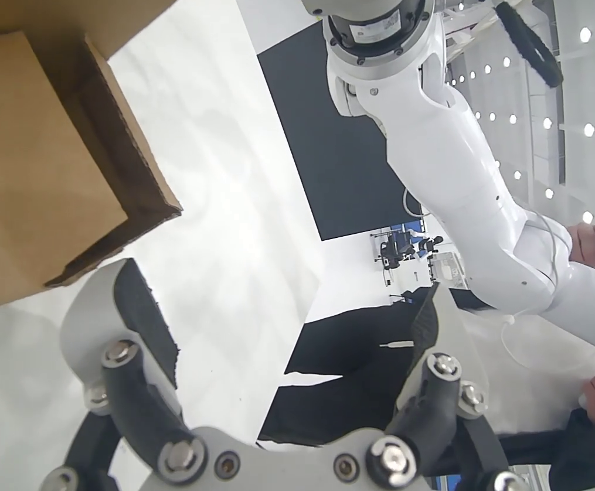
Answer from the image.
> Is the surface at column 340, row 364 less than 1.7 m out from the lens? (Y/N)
Y
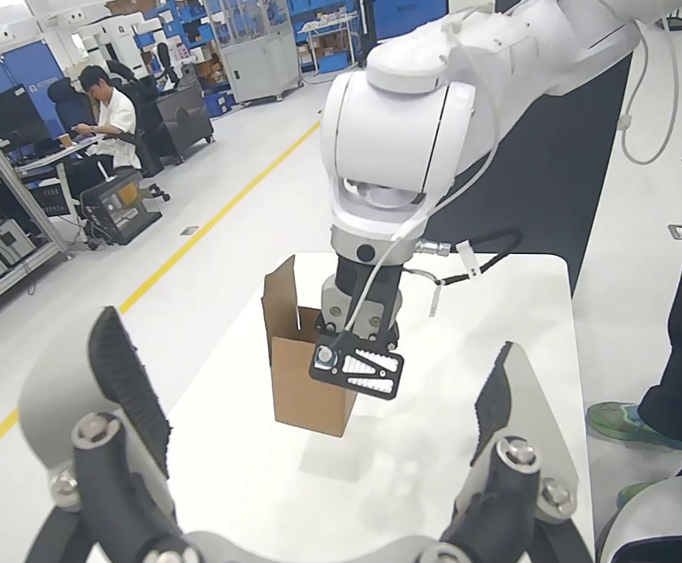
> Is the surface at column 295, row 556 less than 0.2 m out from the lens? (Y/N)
N
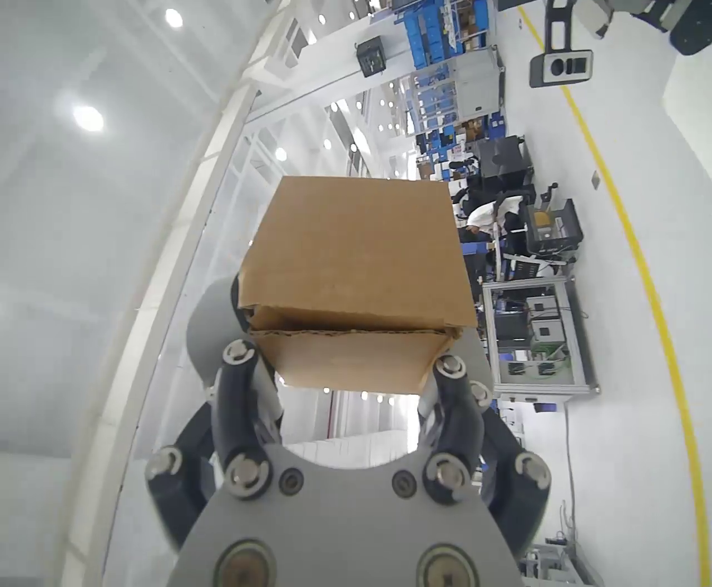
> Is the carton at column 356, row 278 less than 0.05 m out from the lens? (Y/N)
N
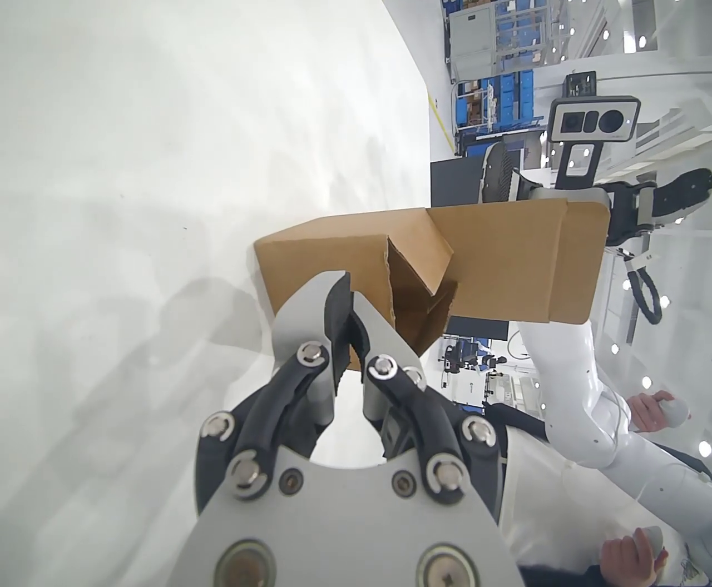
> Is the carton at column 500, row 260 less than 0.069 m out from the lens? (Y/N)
N
